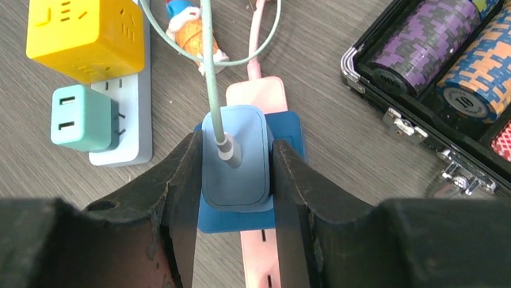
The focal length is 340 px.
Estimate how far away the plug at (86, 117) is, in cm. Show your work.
Physical span ≈ 4.8 cm
Opposite edges: (52, 116), (118, 118)
Apparent span = √((118 − 52)² + (118 − 116)²) = 66 px
Distance = focal length × physical span ÷ apparent span = 340 × 4.8 ÷ 66 = 24.7 cm
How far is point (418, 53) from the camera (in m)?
0.214
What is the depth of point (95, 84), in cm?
28.5
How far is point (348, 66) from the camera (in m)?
0.232
